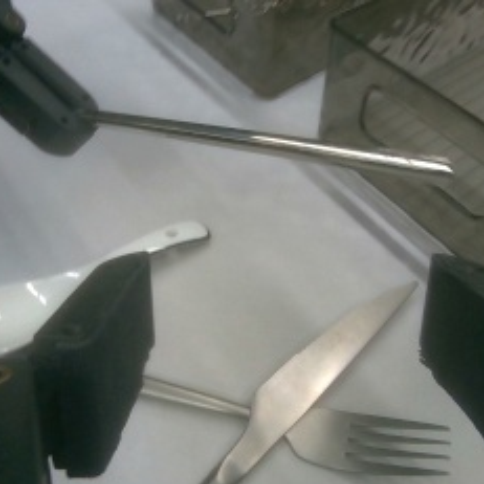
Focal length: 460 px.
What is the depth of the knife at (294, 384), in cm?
19.2
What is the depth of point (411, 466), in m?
0.184
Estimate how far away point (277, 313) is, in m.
0.222
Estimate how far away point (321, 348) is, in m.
0.206
